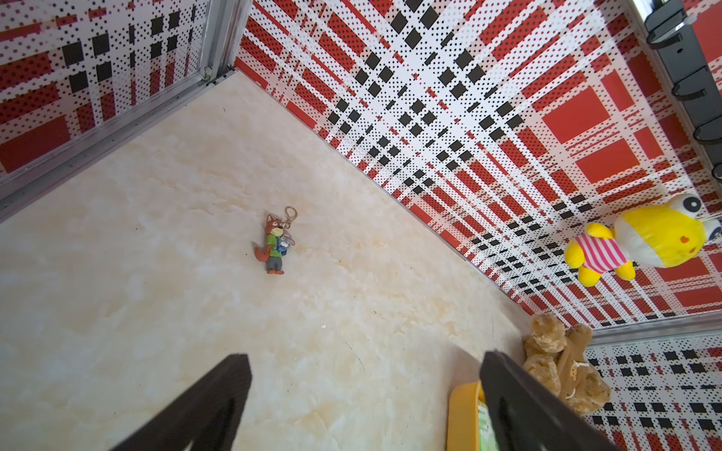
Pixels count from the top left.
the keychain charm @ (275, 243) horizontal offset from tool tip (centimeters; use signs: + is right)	-12.3
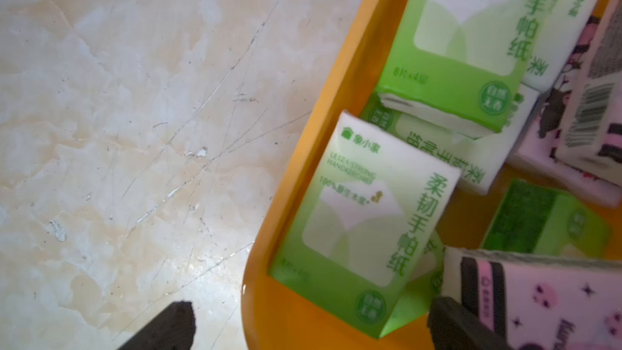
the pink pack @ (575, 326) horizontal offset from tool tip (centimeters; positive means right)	9.1
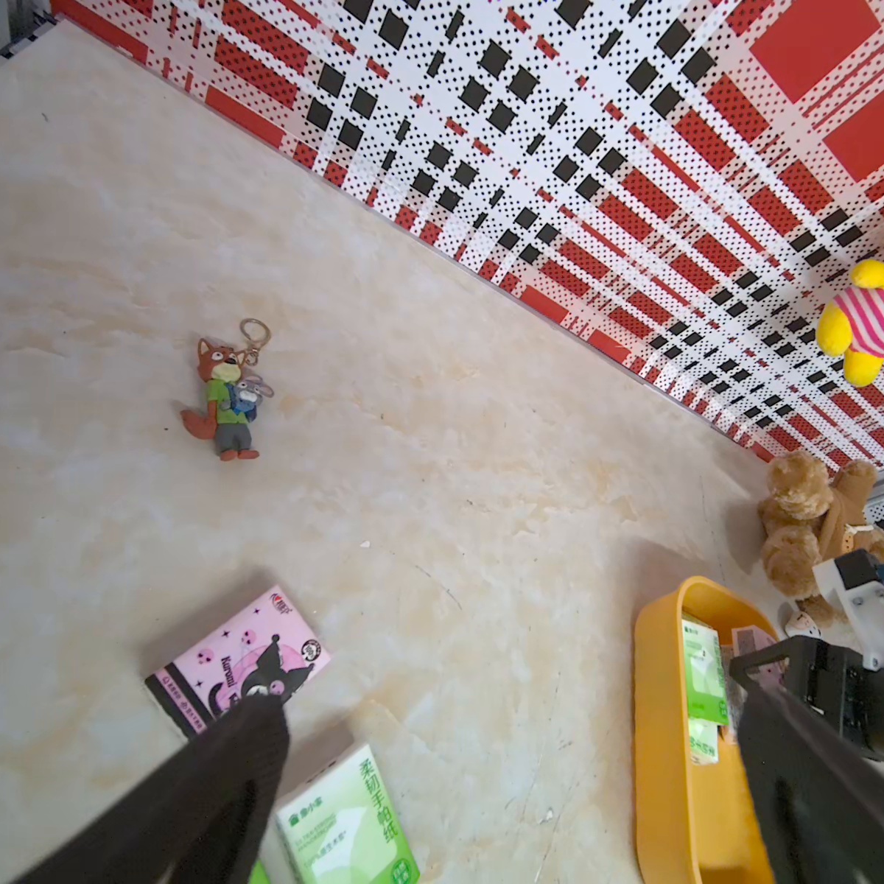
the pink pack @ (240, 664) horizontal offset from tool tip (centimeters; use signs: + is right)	-14.2
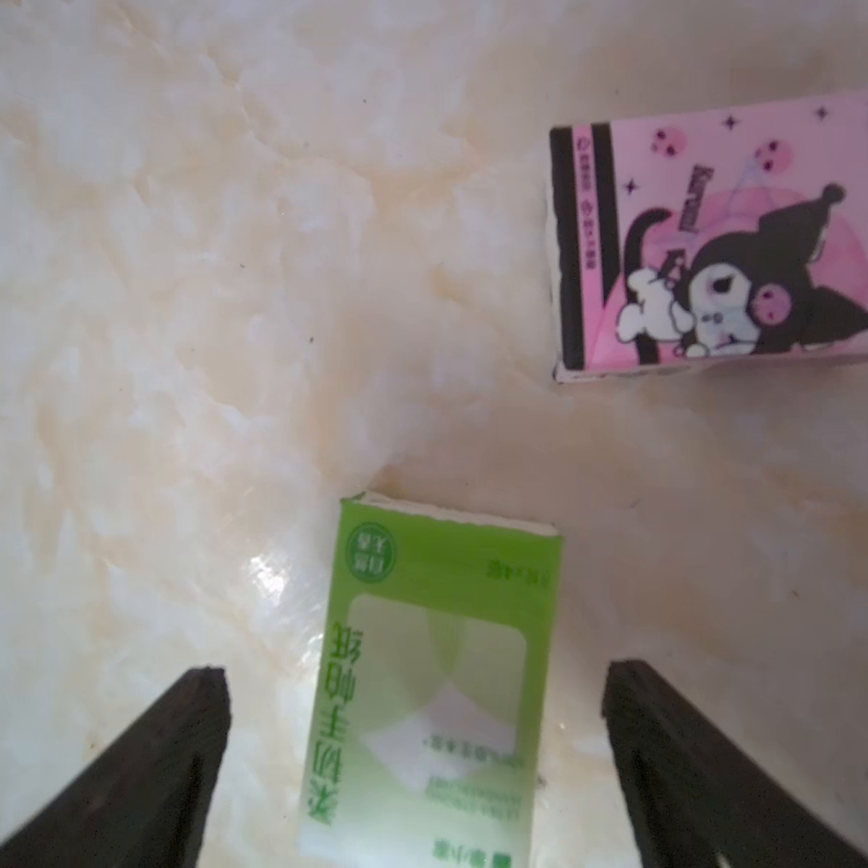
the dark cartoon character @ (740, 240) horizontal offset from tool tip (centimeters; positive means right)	6.9
